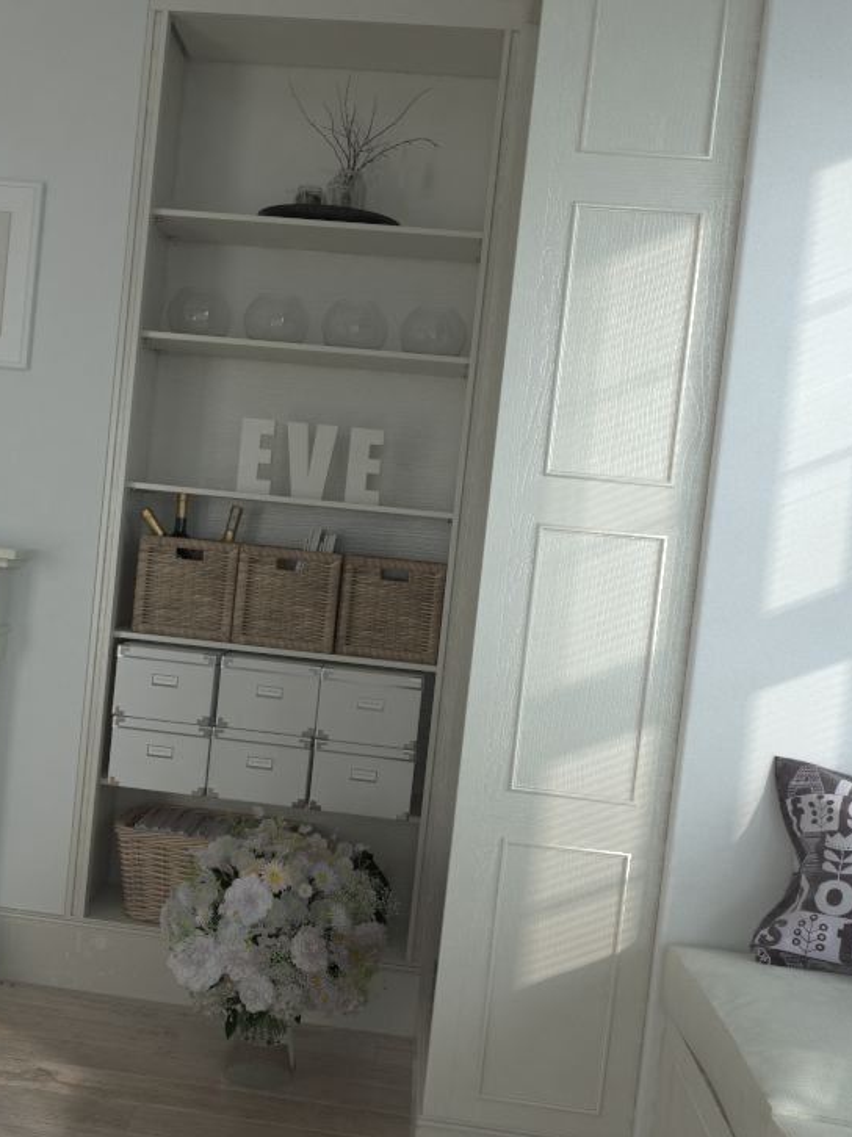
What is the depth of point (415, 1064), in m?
3.207
